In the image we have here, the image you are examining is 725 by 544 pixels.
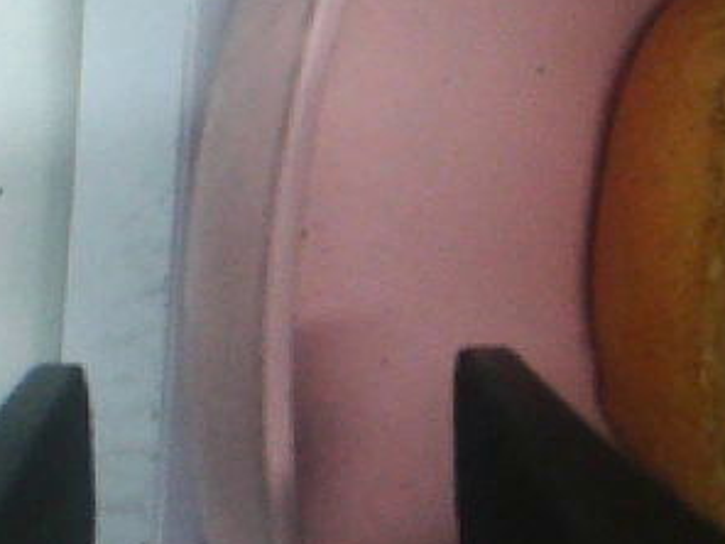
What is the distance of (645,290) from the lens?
7.65 inches

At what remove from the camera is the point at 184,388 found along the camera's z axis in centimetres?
16.1

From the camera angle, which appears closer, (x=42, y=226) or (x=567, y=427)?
(x=567, y=427)

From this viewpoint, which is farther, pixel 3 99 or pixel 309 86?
pixel 3 99

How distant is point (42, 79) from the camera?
191mm

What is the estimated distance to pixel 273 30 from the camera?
4.97 inches

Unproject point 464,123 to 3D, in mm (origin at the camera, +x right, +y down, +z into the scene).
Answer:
(15, -22, 186)

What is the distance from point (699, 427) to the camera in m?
0.192

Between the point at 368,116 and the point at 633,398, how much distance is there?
2.55 inches

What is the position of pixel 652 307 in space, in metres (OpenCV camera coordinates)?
(0.044, 0.005, 0.193)

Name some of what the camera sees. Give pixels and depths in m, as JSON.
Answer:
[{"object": "round pink plate", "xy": [461, 72], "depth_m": 0.184}]

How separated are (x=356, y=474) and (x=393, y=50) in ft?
0.200

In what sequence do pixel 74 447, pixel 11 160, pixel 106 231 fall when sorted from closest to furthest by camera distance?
pixel 74 447 < pixel 106 231 < pixel 11 160

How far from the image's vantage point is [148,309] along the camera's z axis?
160 millimetres

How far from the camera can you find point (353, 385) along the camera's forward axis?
7.09 inches

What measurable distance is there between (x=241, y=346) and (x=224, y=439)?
0.48 inches

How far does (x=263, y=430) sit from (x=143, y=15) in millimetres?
62

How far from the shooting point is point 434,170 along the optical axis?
0.184 m
